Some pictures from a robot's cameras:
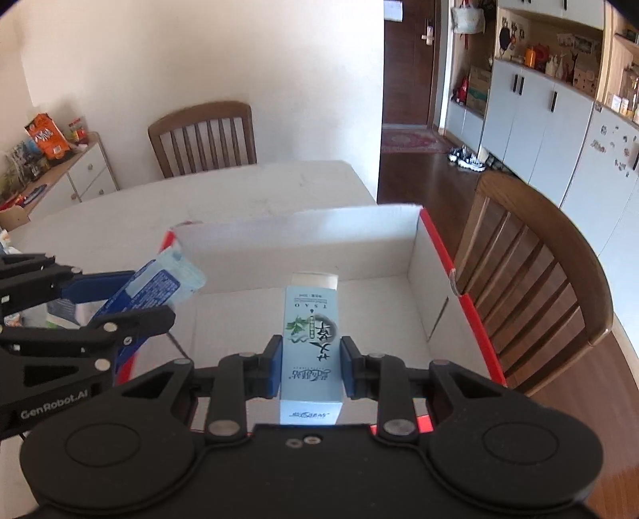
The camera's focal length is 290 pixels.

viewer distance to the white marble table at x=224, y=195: 53.5 centimeters
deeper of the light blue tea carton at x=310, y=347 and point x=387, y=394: the light blue tea carton at x=310, y=347
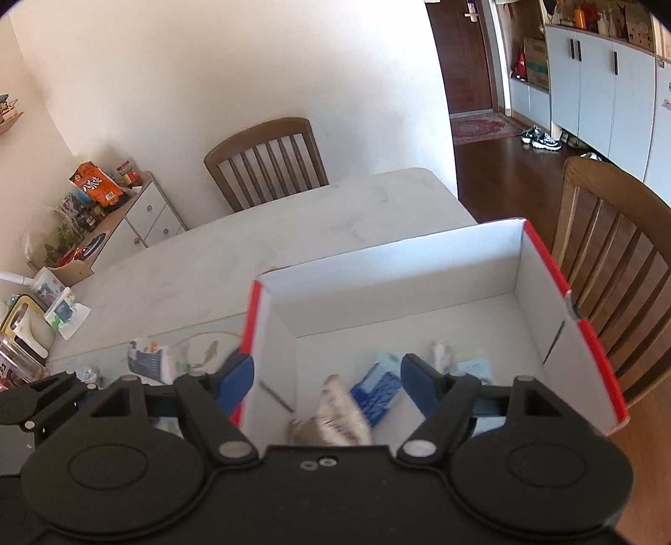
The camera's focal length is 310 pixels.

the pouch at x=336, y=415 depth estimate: 24.2 centimeters
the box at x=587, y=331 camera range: 16.3 centimeters
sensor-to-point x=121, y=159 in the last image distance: 107.9 centimeters
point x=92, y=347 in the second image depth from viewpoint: 51.0 centimeters
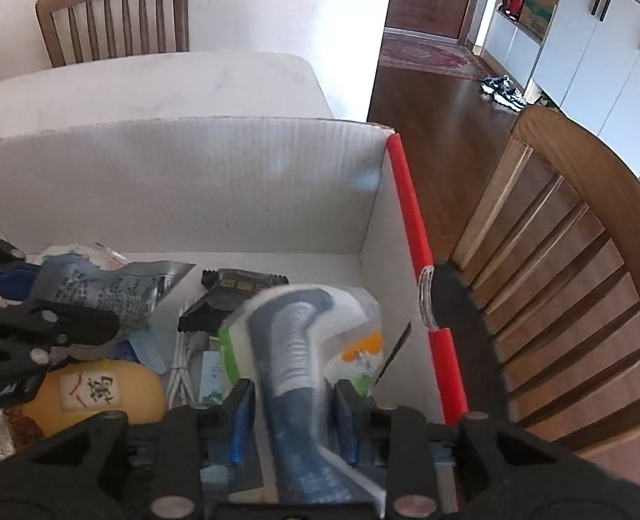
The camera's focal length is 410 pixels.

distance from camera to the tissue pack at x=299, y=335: 12.1 centimeters
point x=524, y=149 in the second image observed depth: 183.5 centimeters
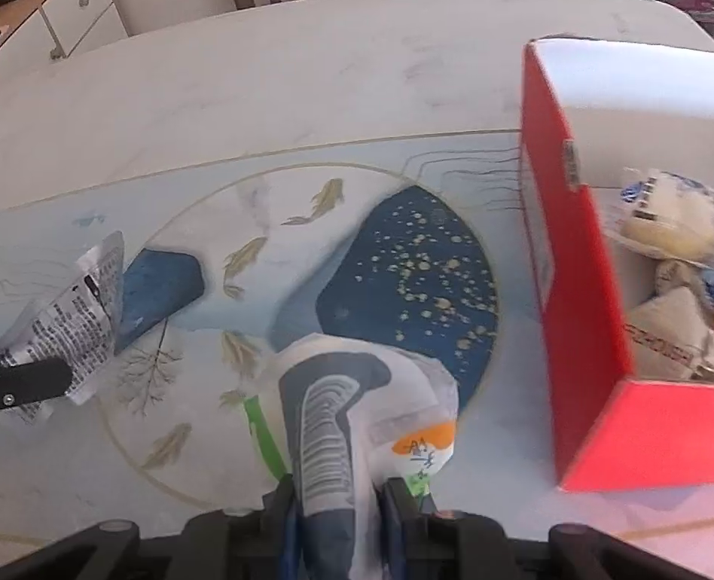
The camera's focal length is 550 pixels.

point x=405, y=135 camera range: 40.2 centimeters
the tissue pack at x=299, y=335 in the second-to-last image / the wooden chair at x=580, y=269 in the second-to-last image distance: 51.4 centimeters
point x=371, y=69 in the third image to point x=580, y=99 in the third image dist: 124.7 centimeters
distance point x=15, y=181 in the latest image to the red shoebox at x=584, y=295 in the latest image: 50.8 centimeters
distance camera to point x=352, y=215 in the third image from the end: 51.7 centimeters
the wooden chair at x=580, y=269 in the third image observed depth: 48.3 centimeters
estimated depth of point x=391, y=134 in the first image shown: 253.1 centimeters
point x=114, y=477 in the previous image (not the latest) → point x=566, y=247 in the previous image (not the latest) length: 158.1 centimeters
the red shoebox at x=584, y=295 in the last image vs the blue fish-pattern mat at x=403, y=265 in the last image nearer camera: the red shoebox
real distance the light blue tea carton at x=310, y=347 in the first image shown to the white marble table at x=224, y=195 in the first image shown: 47.3 centimeters
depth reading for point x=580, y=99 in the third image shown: 164.4 centimeters
